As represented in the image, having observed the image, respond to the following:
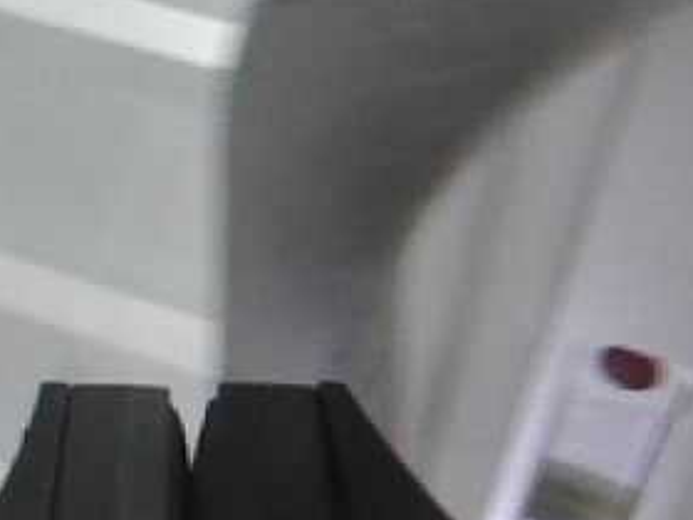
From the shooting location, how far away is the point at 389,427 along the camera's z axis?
0.716 feet

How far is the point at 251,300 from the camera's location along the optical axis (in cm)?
18.1

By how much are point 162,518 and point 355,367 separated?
0.307 ft

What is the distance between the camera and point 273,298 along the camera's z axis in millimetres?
178

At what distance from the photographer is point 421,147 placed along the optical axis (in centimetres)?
15.8

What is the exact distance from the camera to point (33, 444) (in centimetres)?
9.9

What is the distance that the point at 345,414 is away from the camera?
4.16 inches

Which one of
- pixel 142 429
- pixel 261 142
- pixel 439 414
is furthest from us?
pixel 439 414

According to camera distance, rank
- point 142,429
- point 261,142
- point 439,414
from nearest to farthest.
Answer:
point 142,429 → point 261,142 → point 439,414

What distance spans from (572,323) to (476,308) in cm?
2.2

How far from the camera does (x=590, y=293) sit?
0.24 m

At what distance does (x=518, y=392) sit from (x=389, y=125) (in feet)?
0.35

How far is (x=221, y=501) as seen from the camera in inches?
3.80

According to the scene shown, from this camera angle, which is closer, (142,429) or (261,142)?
(142,429)

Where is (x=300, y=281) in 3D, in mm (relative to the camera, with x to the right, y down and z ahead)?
(-6, 3, 176)

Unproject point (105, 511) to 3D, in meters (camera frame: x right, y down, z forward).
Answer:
(-0.018, 0.019, 0.092)

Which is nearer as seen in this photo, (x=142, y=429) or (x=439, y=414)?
(x=142, y=429)

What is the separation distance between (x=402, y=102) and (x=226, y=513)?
0.07m

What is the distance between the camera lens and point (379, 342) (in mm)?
186

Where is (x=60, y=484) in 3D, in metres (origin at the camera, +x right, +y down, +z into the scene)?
(-0.022, 0.017, 0.096)

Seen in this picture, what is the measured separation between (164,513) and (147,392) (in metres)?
0.01
